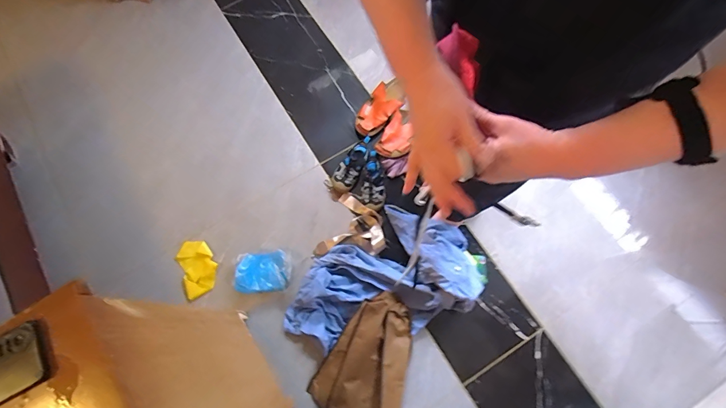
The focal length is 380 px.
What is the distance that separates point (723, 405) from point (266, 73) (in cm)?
173.5

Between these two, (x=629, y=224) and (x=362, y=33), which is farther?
(x=362, y=33)

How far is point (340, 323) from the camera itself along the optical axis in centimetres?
110.1

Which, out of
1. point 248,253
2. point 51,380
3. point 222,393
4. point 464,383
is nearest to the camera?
point 51,380

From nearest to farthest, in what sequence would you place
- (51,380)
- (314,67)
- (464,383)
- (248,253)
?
(51,380)
(464,383)
(248,253)
(314,67)

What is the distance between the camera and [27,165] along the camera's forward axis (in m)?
1.26

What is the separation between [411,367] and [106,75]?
1.57 meters

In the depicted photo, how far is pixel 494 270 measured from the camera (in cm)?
118.1

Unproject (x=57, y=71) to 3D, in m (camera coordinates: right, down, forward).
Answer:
(-1.166, -0.507, 1.435)

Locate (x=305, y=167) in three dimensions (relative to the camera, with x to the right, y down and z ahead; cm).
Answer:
(-19.9, -12.9, 131.1)

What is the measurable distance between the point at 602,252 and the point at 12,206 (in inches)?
74.75

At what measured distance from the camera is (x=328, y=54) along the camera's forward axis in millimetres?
1466

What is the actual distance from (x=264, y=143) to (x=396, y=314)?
0.74 meters

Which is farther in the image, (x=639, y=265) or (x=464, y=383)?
(x=639, y=265)

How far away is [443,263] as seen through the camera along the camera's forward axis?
3.431ft

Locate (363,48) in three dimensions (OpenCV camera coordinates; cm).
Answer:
(0.1, -59.8, 144.2)

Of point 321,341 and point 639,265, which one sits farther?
point 639,265

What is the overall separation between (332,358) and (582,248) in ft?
2.82

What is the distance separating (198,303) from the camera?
1.15m

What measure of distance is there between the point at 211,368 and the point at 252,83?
3.468ft

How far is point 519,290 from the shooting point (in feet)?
3.84

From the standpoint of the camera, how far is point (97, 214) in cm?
123.2

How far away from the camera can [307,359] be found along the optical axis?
3.511 feet
